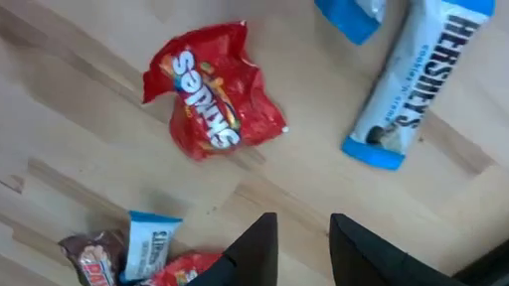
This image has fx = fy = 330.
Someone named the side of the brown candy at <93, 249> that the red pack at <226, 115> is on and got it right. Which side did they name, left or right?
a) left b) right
b)
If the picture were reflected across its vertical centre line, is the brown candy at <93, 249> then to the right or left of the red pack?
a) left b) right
b)
